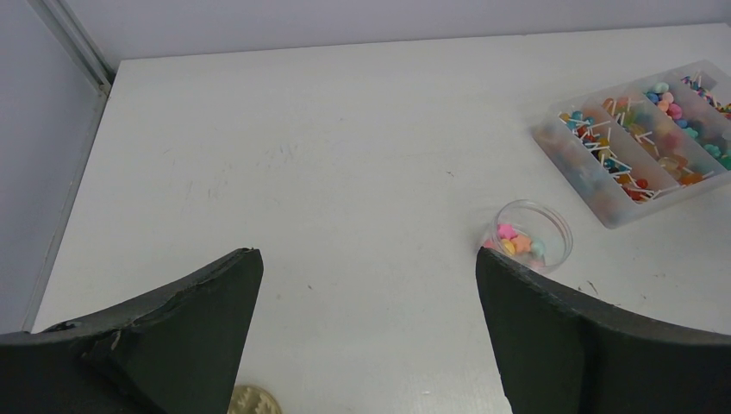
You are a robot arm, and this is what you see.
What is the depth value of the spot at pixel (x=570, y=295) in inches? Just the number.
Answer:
3.7
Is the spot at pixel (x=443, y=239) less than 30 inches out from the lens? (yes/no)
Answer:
yes
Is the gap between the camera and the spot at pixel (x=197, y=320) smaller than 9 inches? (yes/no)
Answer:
yes
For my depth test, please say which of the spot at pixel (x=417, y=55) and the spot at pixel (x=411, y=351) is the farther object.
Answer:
spot at pixel (x=417, y=55)
